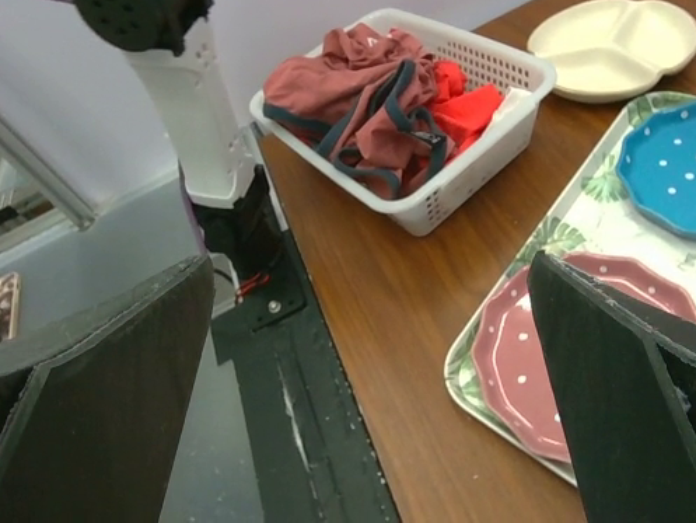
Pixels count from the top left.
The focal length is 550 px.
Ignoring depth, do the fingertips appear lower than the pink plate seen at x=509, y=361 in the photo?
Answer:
no
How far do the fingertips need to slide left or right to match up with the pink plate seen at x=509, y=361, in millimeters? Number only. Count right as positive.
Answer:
+123
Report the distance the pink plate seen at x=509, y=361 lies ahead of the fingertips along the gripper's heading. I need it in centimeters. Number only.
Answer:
12.2
